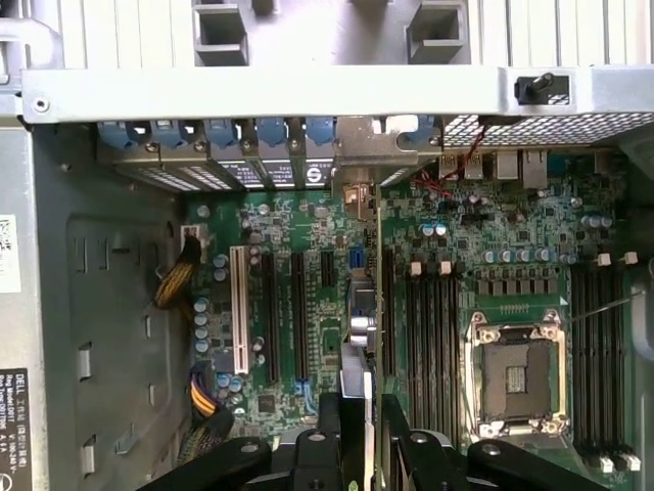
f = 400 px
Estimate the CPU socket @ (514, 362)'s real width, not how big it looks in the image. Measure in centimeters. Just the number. 7.7
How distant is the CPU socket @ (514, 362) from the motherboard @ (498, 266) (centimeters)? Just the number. 7.1
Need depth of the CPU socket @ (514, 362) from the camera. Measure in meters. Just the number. 0.291
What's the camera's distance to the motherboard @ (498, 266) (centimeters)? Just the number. 29.1
